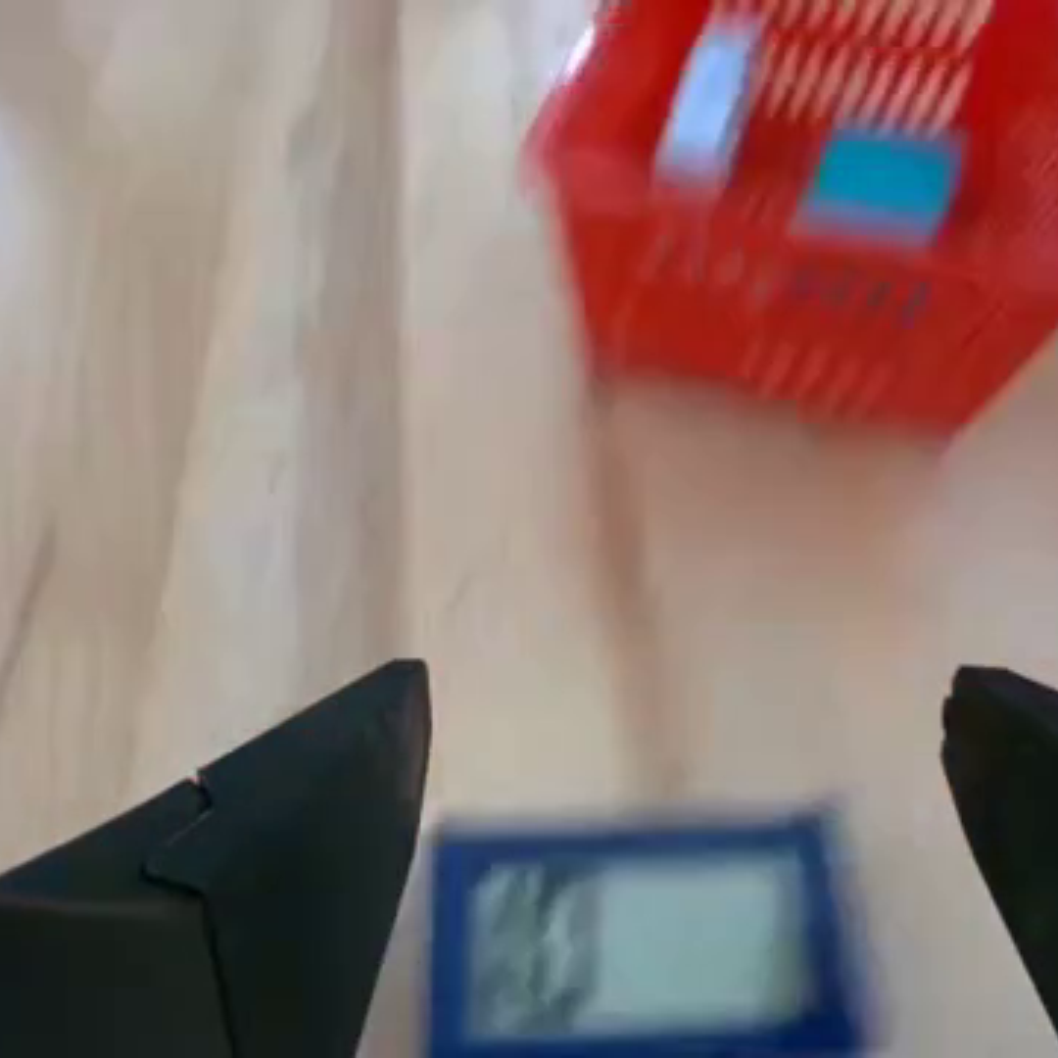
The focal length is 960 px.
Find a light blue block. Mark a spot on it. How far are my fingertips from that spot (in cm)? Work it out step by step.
Where the fingertips would meet: at (681, 698), depth ≈ 10.9 cm
Light blue block: at (883, 189), depth ≈ 24.9 cm
Forward = object depth - fingertip depth = 24.9 - 10.9 = 14.0 cm
Right of the fingertips ≈ 6.7 cm
Down from the fingertips ≈ -10.9 cm
Straight-line distance = √(forward² + right² + down²) = √(14.0² + 6.7² + (-10.9)²) = 19.0 cm
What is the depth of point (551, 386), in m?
0.232
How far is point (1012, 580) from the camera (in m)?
0.202
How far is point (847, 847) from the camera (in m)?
0.164
